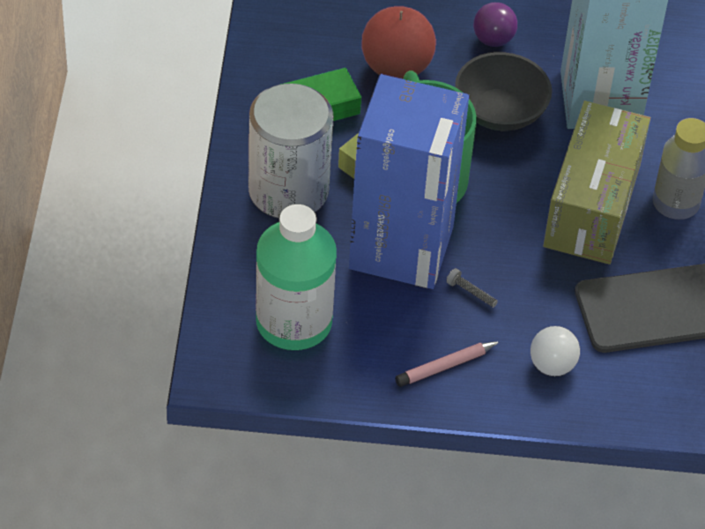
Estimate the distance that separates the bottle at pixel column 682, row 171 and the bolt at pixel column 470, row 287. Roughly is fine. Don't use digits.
twenty-two centimetres
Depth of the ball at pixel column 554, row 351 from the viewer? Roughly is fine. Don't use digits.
one hundred ninety-nine centimetres
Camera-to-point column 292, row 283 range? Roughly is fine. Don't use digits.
one hundred ninety-five centimetres
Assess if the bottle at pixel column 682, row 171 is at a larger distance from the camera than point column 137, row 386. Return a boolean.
false
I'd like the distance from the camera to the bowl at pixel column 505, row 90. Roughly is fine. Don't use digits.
two hundred twenty-two centimetres
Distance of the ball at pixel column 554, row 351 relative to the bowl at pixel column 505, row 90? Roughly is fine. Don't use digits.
thirty-four centimetres
